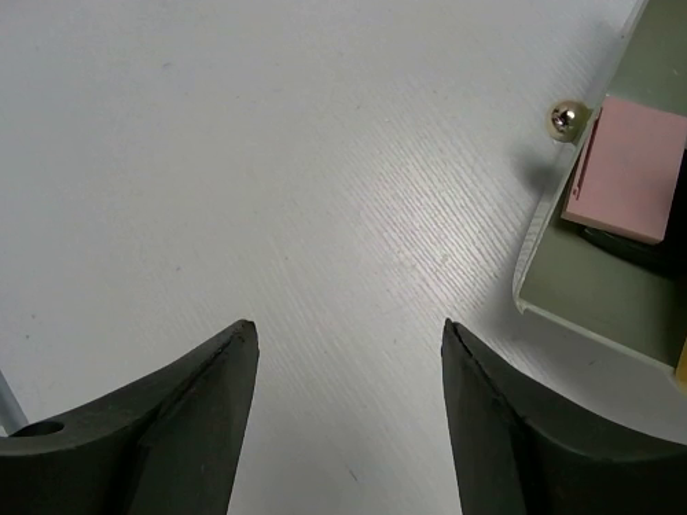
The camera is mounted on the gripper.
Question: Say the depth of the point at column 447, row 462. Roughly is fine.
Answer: 0.31 meters

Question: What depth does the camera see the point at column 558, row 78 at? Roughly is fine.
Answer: 0.35 meters

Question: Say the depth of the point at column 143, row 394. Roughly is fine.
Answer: 0.09 meters

